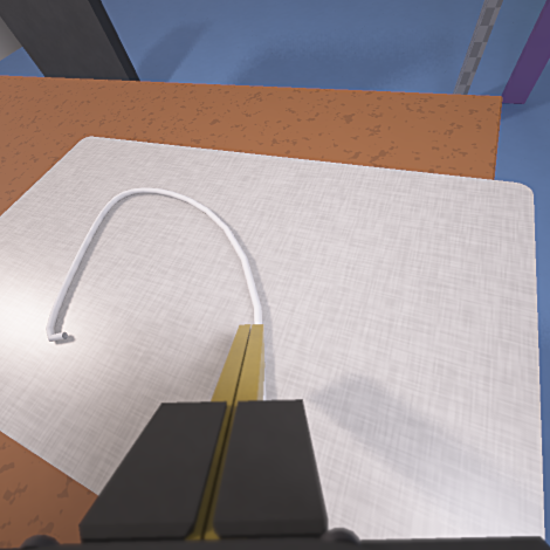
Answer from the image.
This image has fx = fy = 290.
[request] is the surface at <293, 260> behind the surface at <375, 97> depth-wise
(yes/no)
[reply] No.
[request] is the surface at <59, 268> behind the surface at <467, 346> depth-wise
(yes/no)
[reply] Yes.
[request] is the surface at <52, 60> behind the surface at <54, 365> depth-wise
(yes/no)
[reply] Yes.
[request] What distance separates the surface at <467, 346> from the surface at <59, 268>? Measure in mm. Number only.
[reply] 282
